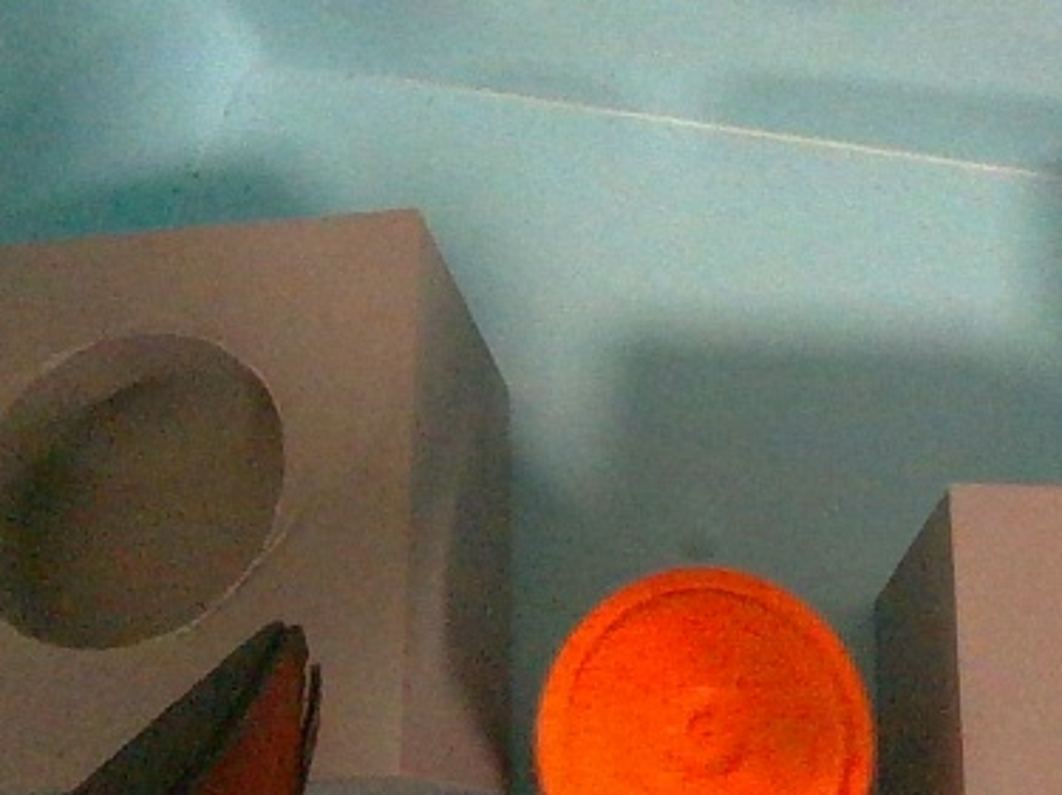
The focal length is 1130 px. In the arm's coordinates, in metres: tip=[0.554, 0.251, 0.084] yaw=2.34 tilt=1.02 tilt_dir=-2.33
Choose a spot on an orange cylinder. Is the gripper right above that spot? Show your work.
Orange cylinder: pixel (709, 739)
Going straight down, the gripper lands at: (721, 758)
Error right in the image ≈ -0.002 m
Error up in the image ≈ 0.002 m
Image right, in the arm's axes = (cos(yaw), sin(yaw)) = (cos(2.34), sin(2.34)) = (-0.696, 0.718)
Image up, in the arm's axes = (-sin(yaw), cos(yaw)) = (-0.718, -0.696)
Move = error right × image right + error up × image up = -0.002 × (-0.696, 0.718) + 0.002 × (-0.718, -0.696) = (0.000, -0.003) m
Goal = tip + move = (0.554, 0.251) + (0.000, -0.003) = (0.554, 0.248) m
Length of the move = √(0.000² + (-0.003)²) = 0.003 m
Lined up (within 0.02 m)? 0.003 < 0.02, so yes
